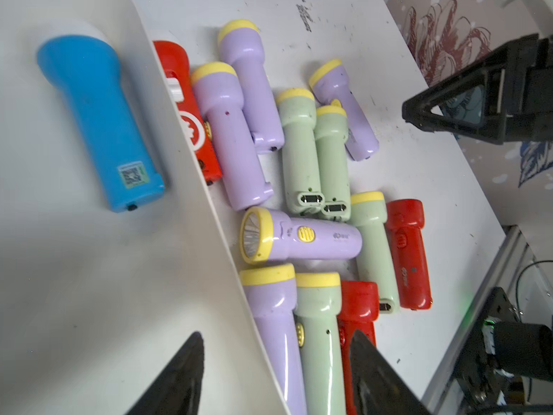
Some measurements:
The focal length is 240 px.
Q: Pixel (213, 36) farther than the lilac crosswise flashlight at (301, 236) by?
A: I'd say 6.4 cm.
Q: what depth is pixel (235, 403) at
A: It's about 18.3 cm away.
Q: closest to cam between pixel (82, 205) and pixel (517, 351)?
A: The nearer one is pixel (82, 205).
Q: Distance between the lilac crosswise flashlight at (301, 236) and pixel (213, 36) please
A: About 23.3 cm.
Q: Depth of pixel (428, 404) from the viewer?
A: Depth: 27.6 cm.
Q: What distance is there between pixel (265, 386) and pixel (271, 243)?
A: Roughly 8.5 cm in a straight line.
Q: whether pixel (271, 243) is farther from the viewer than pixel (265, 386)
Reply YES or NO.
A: YES
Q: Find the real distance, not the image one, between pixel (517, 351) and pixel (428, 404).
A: That's roughly 14.6 cm.
